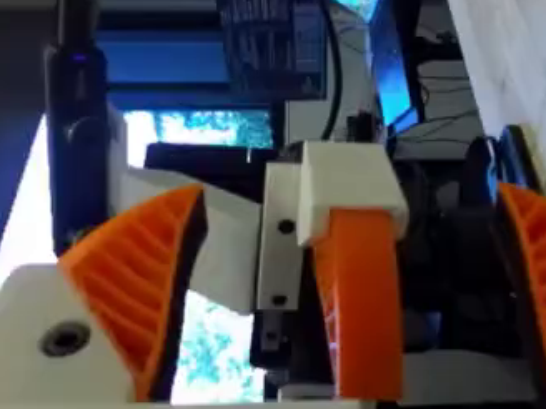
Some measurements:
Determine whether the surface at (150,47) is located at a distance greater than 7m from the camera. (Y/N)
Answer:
N
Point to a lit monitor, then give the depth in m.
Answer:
(272,19), 2.14m
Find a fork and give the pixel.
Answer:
Fork not found
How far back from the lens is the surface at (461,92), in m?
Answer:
2.55
